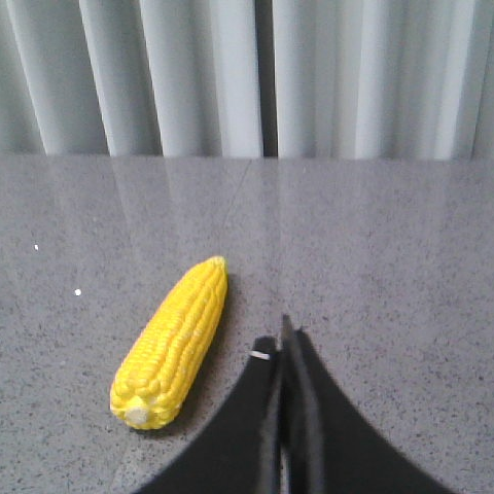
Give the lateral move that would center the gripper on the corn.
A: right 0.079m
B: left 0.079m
B
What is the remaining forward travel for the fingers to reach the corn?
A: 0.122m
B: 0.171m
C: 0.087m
B
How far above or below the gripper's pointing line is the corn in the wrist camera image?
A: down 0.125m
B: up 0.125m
A
